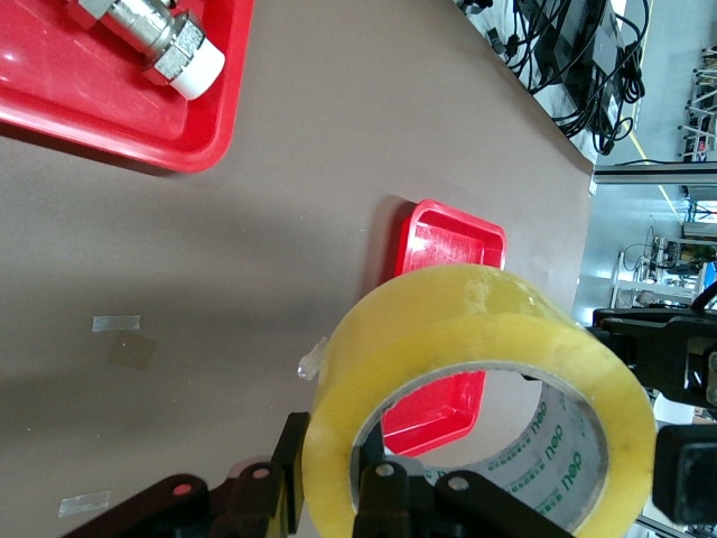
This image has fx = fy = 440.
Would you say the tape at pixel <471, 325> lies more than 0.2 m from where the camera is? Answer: Nope.
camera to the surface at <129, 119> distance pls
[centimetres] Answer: 29.6
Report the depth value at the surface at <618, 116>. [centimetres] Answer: 97.3
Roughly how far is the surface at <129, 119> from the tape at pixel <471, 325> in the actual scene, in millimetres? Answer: 287
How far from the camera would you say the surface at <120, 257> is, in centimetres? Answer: 30.6
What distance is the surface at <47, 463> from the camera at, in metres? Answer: 0.291
